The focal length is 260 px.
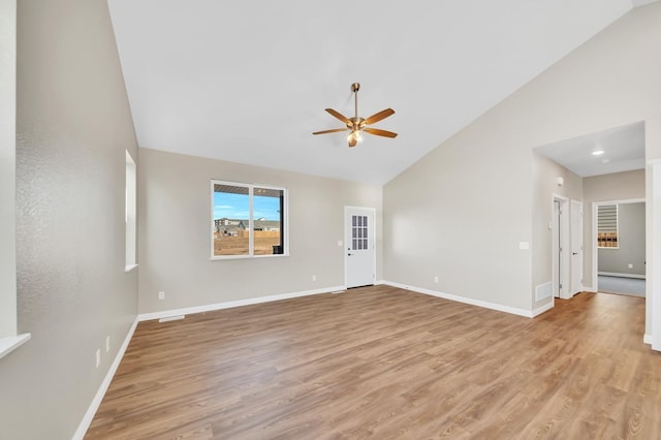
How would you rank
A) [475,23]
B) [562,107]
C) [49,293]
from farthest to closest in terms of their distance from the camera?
1. [562,107]
2. [475,23]
3. [49,293]

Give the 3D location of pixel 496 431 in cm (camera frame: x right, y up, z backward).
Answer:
(117, -149, -187)

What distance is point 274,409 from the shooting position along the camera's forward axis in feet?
6.84

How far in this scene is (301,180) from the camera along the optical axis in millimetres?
5805

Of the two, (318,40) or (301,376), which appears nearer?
(301,376)

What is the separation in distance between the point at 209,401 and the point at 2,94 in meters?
2.31

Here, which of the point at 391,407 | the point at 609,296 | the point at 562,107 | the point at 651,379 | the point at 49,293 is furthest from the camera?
the point at 609,296

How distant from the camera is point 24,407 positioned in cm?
120

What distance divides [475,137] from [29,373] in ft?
20.2

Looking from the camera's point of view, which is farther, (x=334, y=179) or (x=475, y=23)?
(x=334, y=179)

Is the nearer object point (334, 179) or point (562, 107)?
point (562, 107)

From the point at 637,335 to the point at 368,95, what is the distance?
4963 mm

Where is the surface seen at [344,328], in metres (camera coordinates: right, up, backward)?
(0.20, -1.56, -3.80)

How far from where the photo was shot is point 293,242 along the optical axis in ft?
18.5

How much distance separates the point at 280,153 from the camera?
16.3 feet

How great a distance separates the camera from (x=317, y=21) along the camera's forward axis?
2.87 meters

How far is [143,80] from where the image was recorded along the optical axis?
3.12 metres

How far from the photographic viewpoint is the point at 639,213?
25.6 ft

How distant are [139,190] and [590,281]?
939 centimetres

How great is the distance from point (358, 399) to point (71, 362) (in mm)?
2045

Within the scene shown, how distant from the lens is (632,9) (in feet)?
11.2

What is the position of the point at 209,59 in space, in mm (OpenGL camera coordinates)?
(-1378, 1823, -3004)

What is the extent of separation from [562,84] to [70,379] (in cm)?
648
